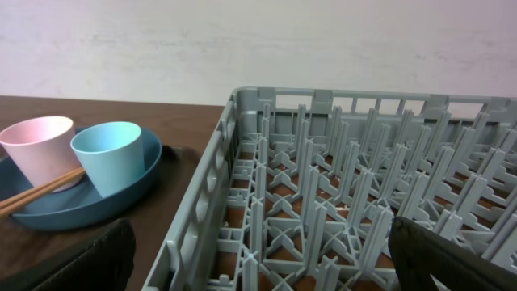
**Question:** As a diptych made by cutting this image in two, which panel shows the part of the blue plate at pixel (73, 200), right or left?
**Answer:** Left.

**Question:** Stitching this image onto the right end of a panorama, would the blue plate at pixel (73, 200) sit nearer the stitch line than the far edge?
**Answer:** Yes.

